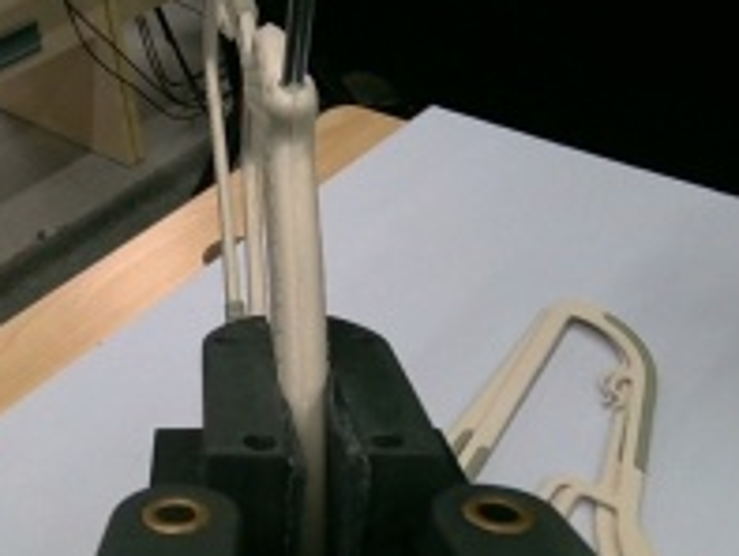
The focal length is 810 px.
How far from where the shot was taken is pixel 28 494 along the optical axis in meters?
0.424

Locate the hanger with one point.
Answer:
(290, 242)

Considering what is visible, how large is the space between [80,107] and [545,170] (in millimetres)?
1436

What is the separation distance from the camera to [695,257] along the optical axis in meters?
0.598

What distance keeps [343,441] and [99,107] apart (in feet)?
6.101

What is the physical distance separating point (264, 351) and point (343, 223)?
53.5 centimetres

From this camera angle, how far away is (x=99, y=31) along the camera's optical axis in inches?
63.06

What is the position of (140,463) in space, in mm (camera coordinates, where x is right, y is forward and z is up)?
(-130, 444, -106)

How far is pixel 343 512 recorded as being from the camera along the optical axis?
8.1 centimetres

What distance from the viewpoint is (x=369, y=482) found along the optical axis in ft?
0.256

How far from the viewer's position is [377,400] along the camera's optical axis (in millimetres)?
88

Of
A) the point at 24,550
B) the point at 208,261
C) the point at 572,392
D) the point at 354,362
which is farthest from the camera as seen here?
the point at 208,261

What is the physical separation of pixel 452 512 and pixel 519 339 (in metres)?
0.468

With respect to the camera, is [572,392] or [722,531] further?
[572,392]

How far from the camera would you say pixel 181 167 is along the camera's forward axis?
1824 millimetres

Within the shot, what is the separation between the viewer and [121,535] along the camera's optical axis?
2.51 inches

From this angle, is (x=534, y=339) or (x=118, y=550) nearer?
(x=118, y=550)

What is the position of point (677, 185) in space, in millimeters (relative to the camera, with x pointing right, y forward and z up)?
(222, 665, 66)
